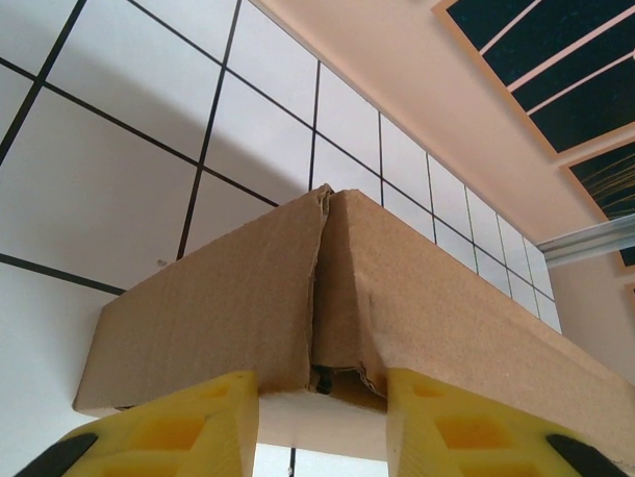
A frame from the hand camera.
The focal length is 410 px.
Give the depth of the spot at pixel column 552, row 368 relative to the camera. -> Depth: 16.7 cm.
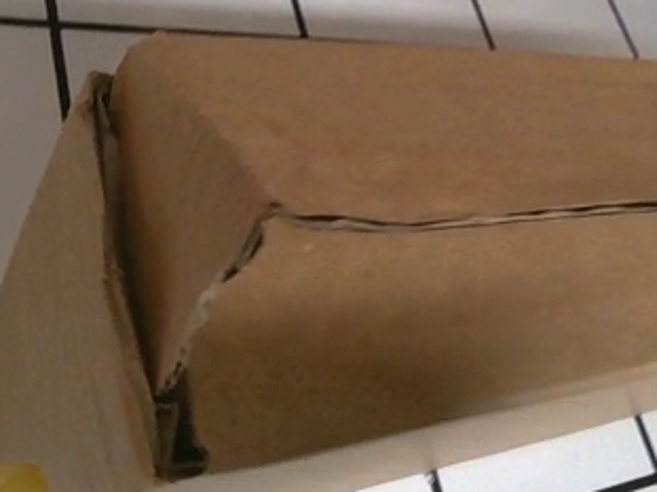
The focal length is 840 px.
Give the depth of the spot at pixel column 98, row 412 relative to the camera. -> Depth: 11.7 cm.
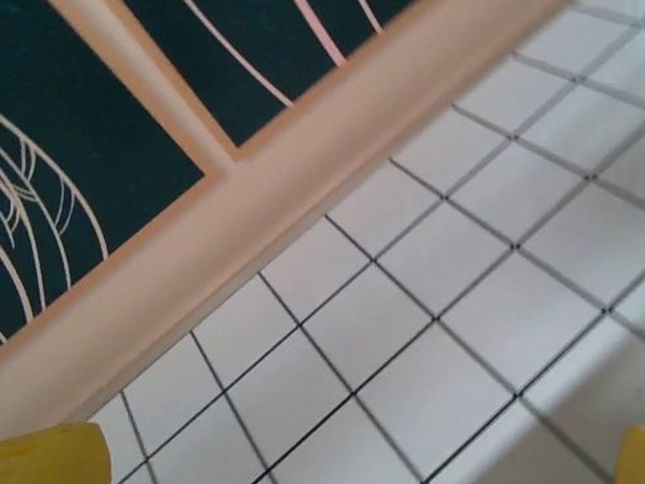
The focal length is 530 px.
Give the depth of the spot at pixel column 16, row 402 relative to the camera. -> Depth: 57.9 cm.
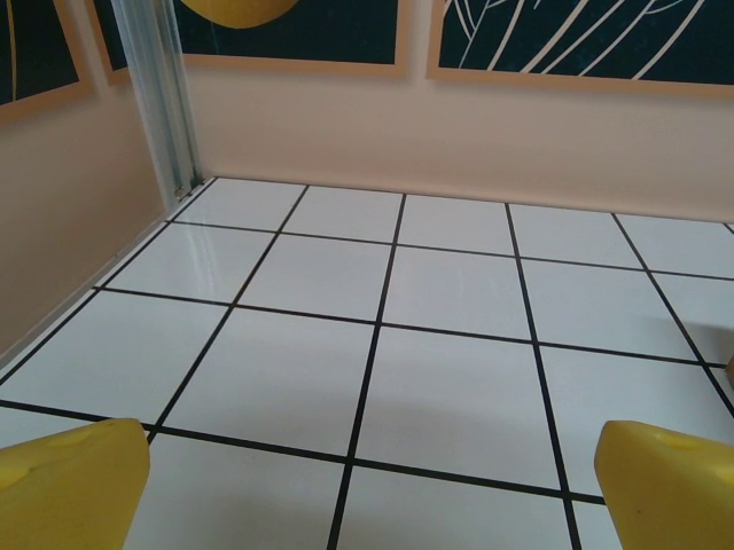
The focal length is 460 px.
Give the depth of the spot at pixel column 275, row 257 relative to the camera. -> Depth: 35.8 cm.
